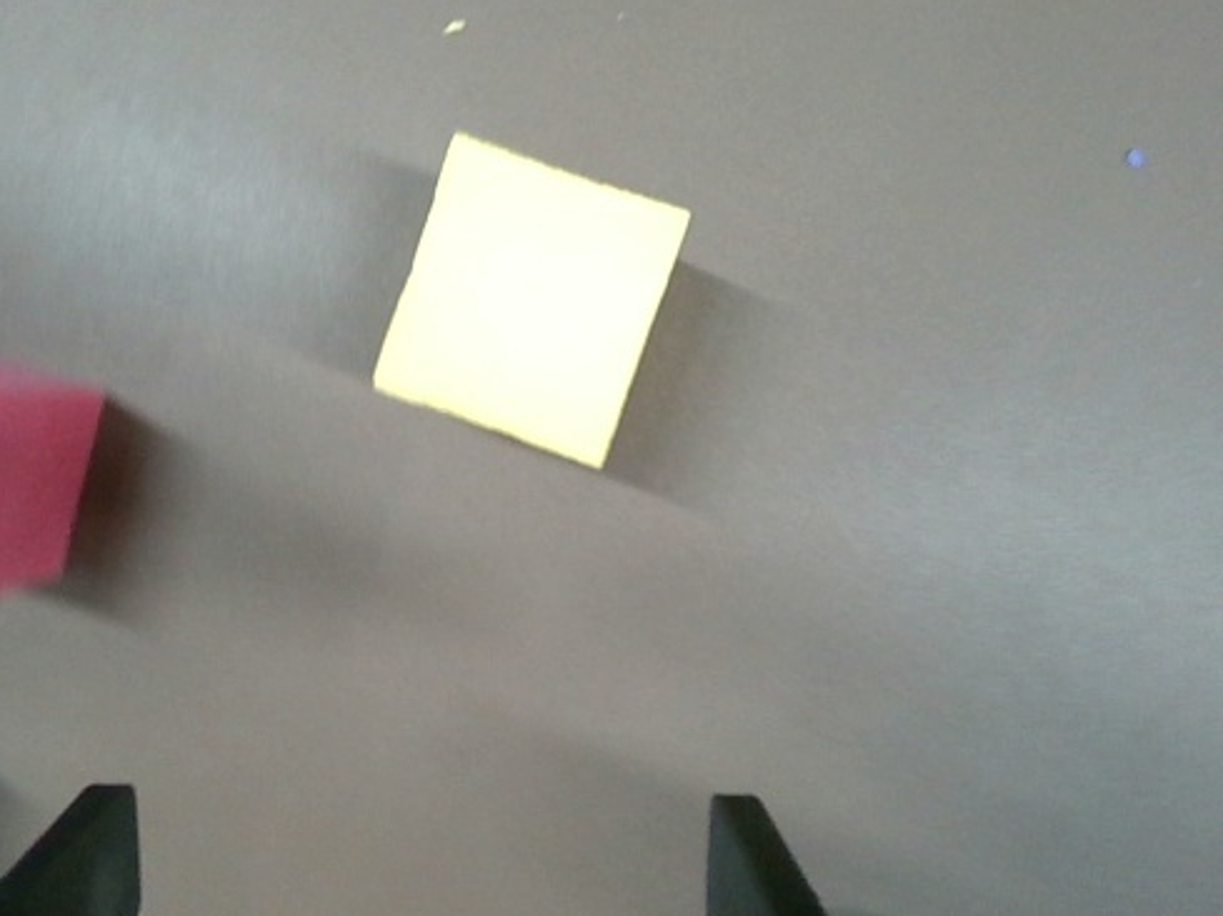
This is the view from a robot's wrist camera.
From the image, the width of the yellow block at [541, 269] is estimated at 6 centimeters.
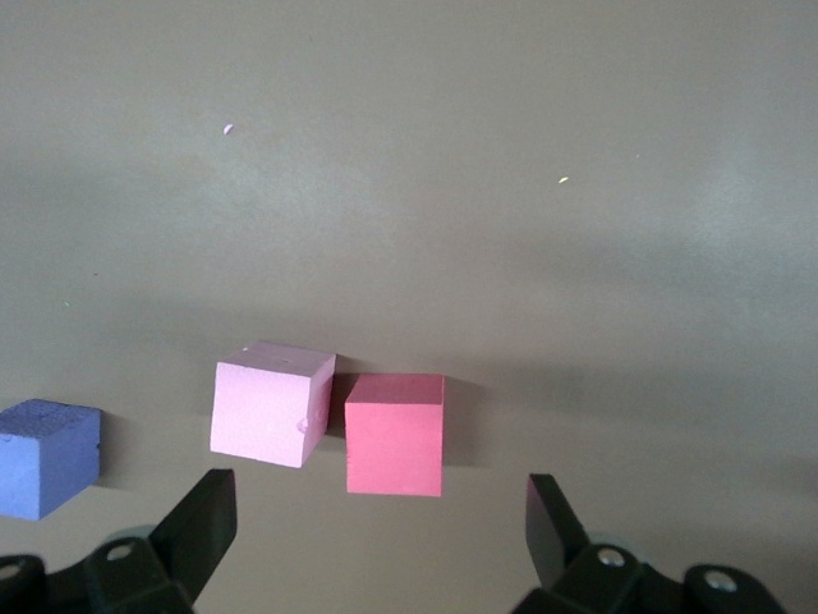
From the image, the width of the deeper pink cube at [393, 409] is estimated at 6 centimeters.
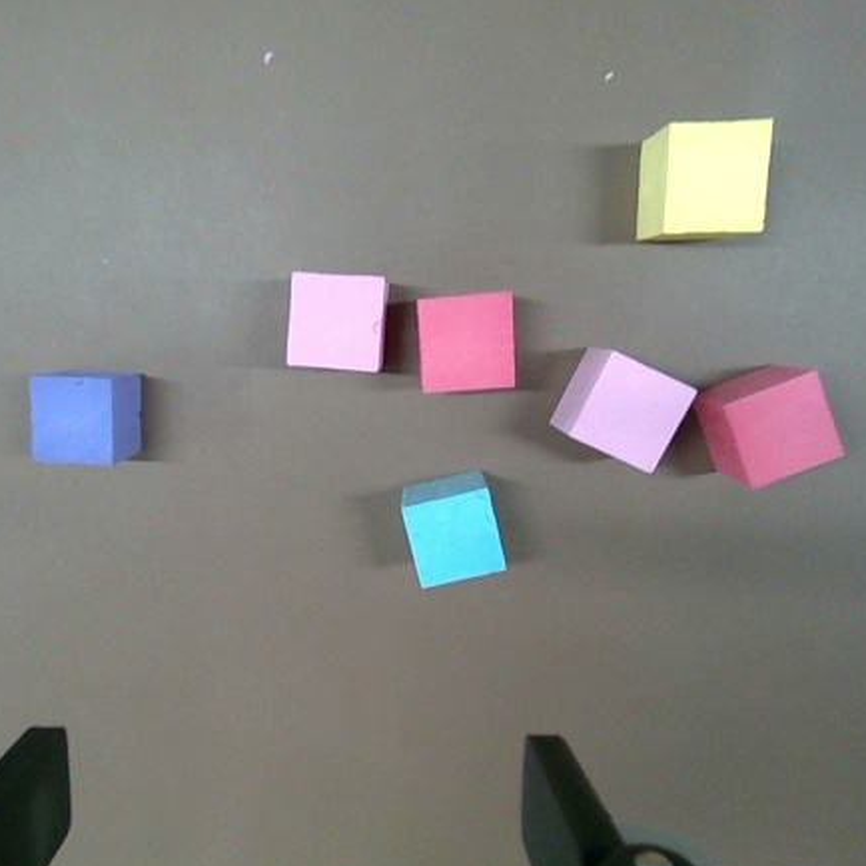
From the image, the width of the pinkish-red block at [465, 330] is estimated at 6 centimeters.
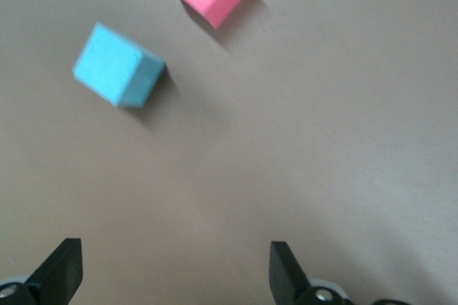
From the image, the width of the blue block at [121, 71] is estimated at 8 centimeters.
